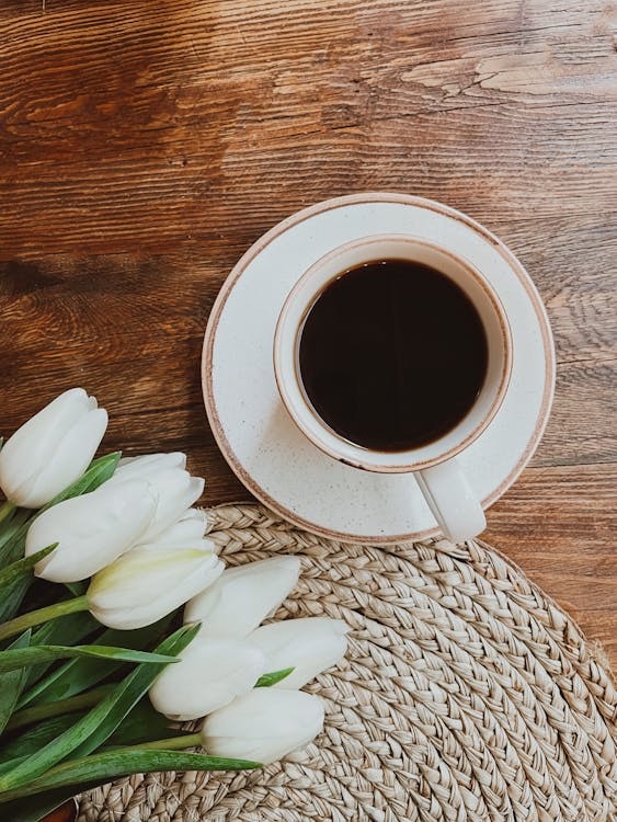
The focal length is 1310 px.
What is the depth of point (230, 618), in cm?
52.7
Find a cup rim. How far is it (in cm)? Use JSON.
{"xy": [315, 413], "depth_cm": 55.8}
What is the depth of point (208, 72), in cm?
61.8
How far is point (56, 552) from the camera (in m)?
0.473
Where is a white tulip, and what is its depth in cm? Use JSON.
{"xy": [151, 582], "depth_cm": 47.1}
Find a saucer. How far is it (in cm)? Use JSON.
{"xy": [267, 417], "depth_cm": 58.2}
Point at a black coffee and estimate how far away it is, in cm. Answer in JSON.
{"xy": [392, 354], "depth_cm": 57.2}
